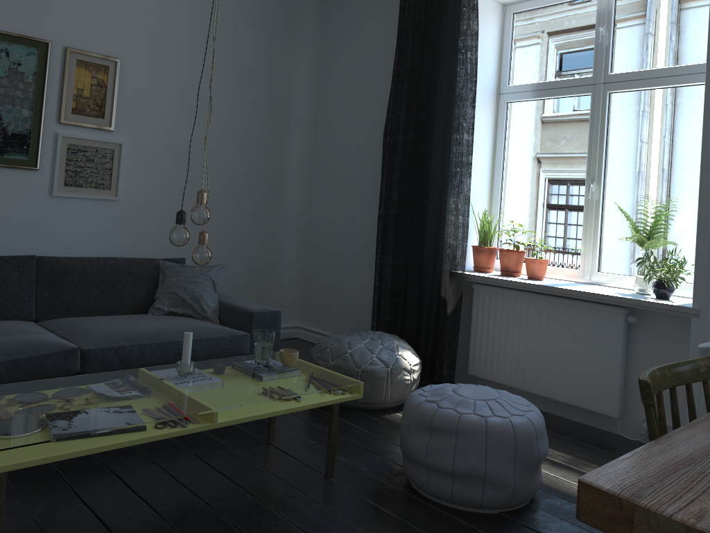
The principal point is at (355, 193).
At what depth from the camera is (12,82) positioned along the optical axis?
372 centimetres

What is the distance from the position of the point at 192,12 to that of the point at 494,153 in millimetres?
2474

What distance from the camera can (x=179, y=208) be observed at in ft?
14.8

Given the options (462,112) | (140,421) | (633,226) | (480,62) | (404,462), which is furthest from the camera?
(140,421)

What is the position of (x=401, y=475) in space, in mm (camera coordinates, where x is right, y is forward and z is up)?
(198, 2620, -1206)

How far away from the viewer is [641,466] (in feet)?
3.33

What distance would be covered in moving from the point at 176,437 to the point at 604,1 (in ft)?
11.9

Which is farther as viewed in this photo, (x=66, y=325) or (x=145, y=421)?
(x=145, y=421)

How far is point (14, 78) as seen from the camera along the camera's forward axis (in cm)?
373

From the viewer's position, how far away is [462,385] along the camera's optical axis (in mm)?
2711

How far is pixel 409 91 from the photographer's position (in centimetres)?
436

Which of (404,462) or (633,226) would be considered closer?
(404,462)

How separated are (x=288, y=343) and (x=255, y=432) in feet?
6.65

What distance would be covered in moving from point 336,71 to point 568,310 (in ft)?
9.05

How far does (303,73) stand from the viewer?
17.2ft

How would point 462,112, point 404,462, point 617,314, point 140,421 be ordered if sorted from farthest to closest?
point 140,421
point 462,112
point 617,314
point 404,462

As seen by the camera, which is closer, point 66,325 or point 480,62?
point 66,325

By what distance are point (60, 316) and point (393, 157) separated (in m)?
2.38

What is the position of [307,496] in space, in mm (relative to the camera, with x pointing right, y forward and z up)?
(-183, 2357, -1168)

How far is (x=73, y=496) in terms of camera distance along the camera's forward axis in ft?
7.27

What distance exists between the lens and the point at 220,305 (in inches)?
152

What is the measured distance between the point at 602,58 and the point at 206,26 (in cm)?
283

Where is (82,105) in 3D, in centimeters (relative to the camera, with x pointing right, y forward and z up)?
(-179, 401, 58)
